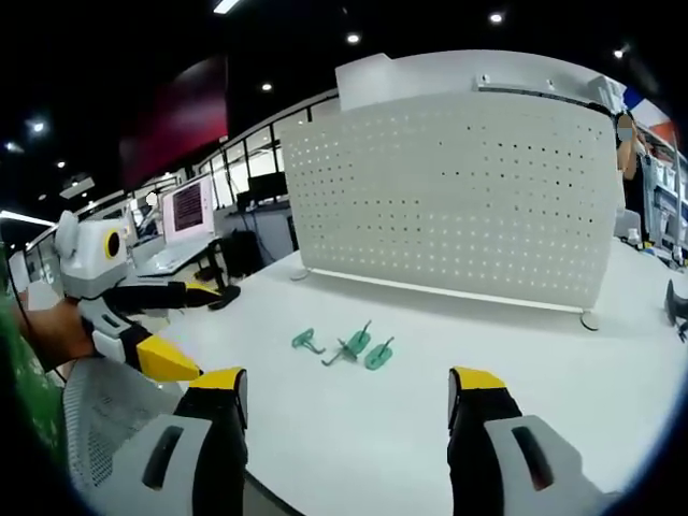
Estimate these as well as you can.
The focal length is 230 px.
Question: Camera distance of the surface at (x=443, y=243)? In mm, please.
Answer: Maybe 385 mm.

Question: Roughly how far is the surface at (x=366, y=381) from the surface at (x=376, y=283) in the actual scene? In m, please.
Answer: Approximately 0.264 m.

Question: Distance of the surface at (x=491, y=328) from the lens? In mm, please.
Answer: Around 305 mm.

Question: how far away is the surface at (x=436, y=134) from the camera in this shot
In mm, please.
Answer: Around 309 mm.

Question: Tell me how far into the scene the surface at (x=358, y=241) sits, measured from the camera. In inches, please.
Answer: 19.1 in from the camera.

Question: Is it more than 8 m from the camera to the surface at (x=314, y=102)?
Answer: no

